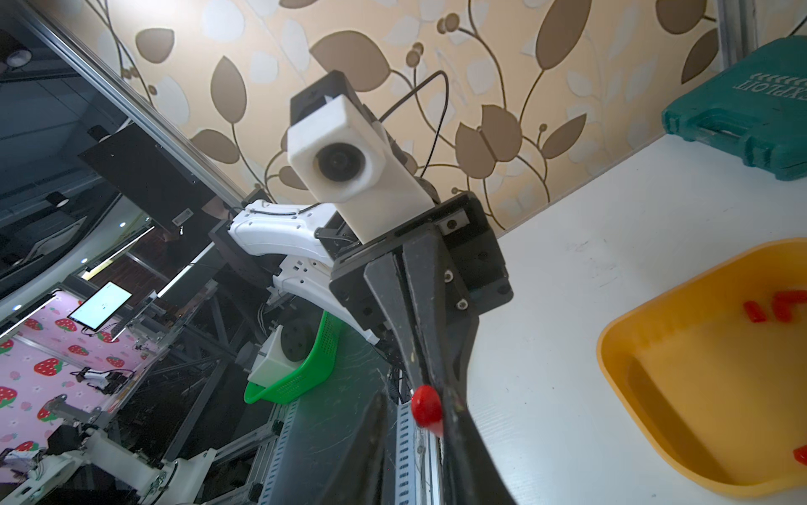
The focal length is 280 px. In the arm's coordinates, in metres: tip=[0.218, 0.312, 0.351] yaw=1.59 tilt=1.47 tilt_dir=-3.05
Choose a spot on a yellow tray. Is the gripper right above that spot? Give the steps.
Yellow tray: pixel (707, 374)
Spot straight below the gripper: (422, 417)
Error right in the image ~ 0.153 m
Error up in the image ~ 0.136 m
Image right, in the arm's axes = (cos(yaw), sin(yaw)) = (cos(1.59), sin(1.59)) = (-0.019, 1.000)
Image up, in the arm's axes = (-sin(yaw), cos(yaw)) = (-1.000, -0.019)
Move = error right * image right + error up * image up = 0.153 * (-0.019, 1.000) + 0.136 * (-1.000, -0.019) = (-0.139, 0.150) m
New position = tip + move = (0.218, 0.312) + (-0.139, 0.150) = (0.079, 0.462) m
Length of the move = sqrt((-0.139)**2 + 0.150**2) = 0.205 m
Lined up (within 0.02 m)? 0.205 >= 0.02, so no
